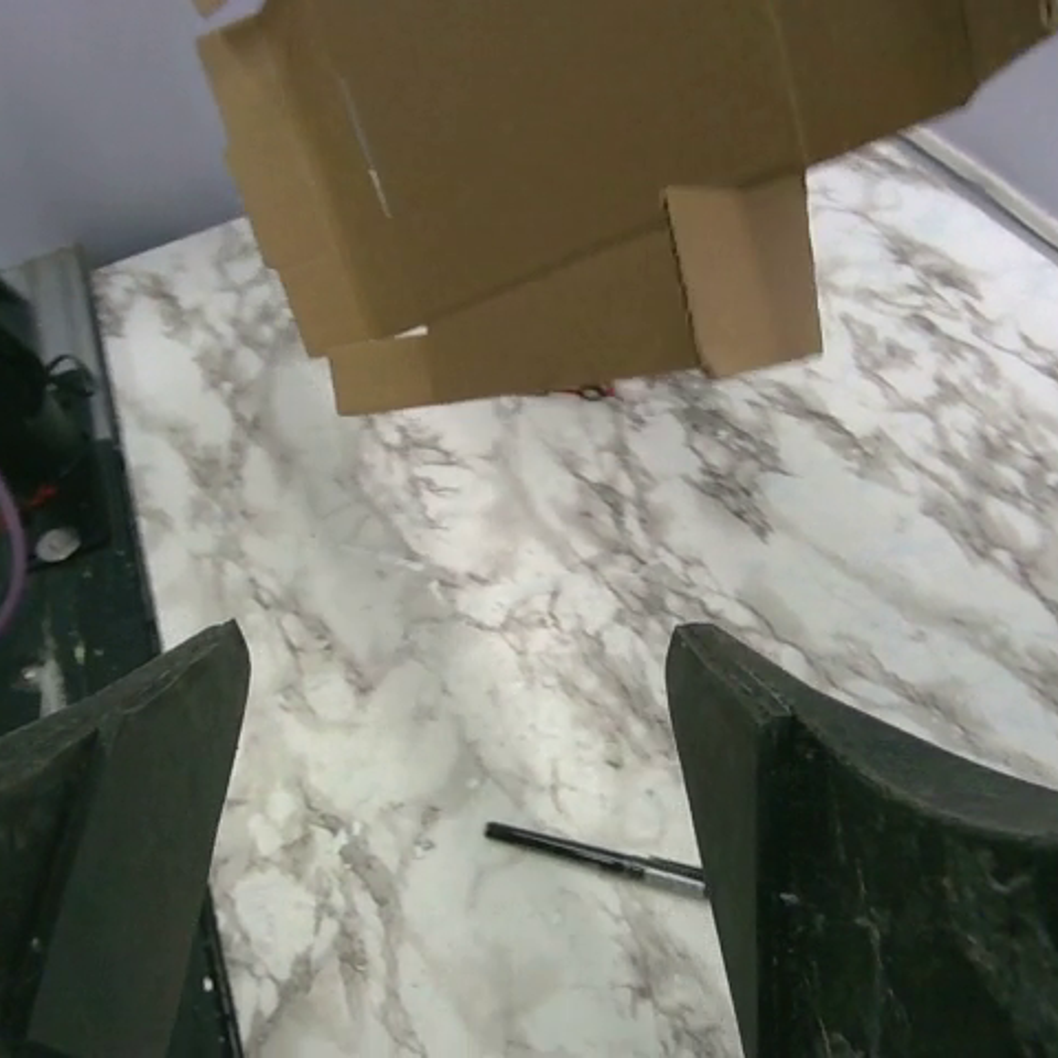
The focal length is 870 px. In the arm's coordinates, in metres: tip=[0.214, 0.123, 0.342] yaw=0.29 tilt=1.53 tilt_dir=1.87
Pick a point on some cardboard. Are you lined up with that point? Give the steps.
Cardboard: at (508, 197)
Going straight down, the gripper lands at: (567, 983)
Error right in the image ≈ 0.011 m, after correcting for the viewing angle (in raw pixels, the point is left of the landing spot)
Error up in the image ≈ 0.148 m
Image right, in the arm's axes = (cos(yaw), sin(yaw)) = (cos(0.29), sin(0.29)) = (0.958, 0.286)
Image up, in the arm's axes = (-sin(yaw), cos(yaw)) = (-0.286, 0.958)
Move = error right × image right + error up × image up = 0.011 × (0.958, 0.286) + 0.148 × (-0.286, 0.958) = (-0.032, 0.145) m
New position = tip + move = (0.214, 0.123) + (-0.032, 0.145) = (0.182, 0.268) m
Length of the move = √((-0.032)² + 0.145²) = 0.148 m
Lined up (within 0.02 m)? 0.148 ≥ 0.02, so no
